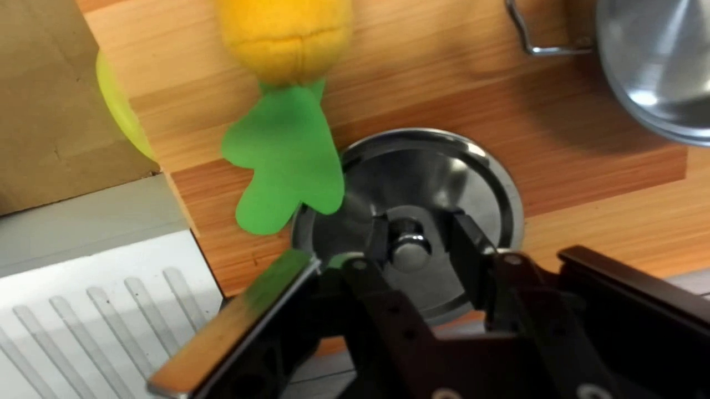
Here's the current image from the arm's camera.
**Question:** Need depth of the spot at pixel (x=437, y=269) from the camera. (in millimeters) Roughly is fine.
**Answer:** 156

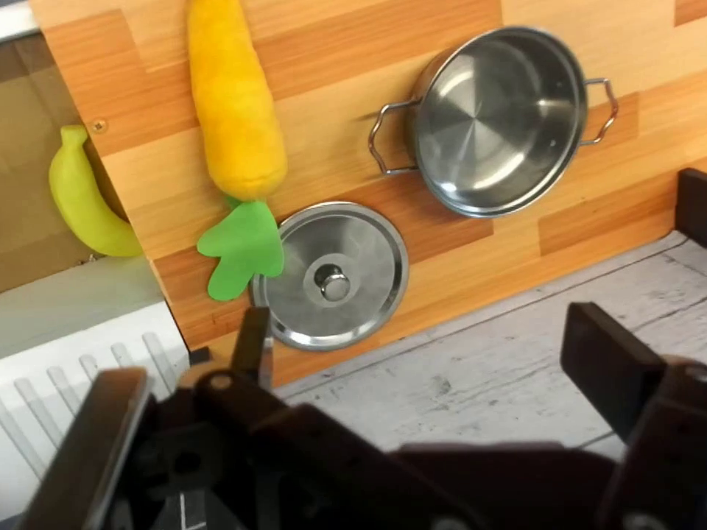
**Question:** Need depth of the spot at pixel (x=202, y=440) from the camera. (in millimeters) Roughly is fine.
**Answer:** 111

